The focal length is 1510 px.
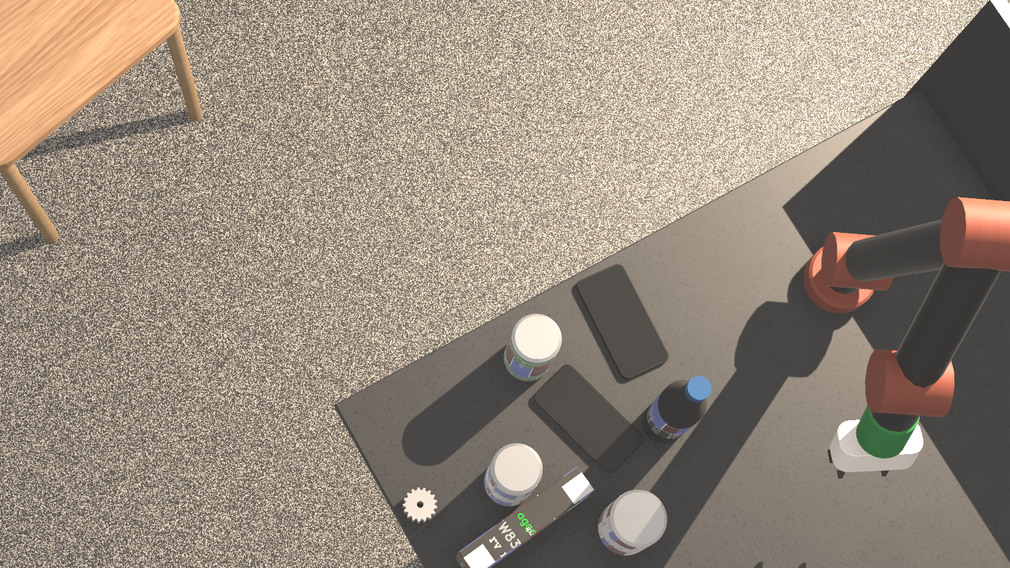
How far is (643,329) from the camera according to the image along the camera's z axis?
210.8cm

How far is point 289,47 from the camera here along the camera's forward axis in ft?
10.39

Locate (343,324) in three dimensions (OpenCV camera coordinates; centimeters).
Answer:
(-32.3, 8.1, 301.6)

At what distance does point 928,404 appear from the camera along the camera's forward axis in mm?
1739

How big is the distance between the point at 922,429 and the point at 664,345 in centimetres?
38.1

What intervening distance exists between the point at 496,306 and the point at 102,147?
864 millimetres

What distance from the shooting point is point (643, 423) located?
2073mm

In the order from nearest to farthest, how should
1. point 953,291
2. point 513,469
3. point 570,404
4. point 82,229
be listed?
point 953,291
point 513,469
point 570,404
point 82,229

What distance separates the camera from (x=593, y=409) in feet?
6.79

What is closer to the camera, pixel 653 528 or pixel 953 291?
pixel 953 291

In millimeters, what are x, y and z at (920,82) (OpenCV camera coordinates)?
(617, -300, 2248)

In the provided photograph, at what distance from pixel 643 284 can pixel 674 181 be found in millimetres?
1064

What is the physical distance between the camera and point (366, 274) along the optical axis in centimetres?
304.8

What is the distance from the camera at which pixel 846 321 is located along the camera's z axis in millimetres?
2147

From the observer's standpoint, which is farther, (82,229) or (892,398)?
(82,229)

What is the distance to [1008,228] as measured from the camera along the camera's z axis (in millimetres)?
1578

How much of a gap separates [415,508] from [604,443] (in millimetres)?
273

